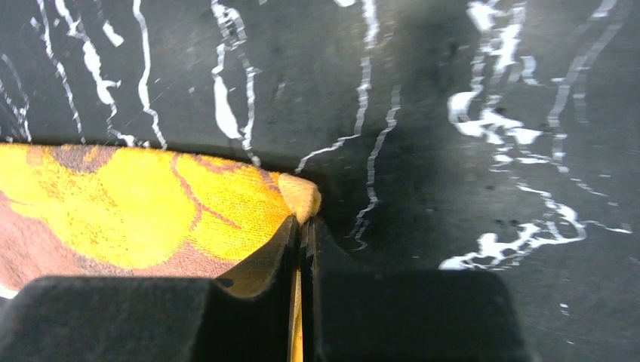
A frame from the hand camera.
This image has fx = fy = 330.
Along the camera's viewing axis, the point at (67, 97) is 17 centimeters out.
The point at (34, 331) sits 3 centimeters from the camera.
Of the point at (54, 50) and the point at (295, 96), the camera is closer to the point at (295, 96).
The point at (594, 274) lies at roughly 12 centimeters from the camera.
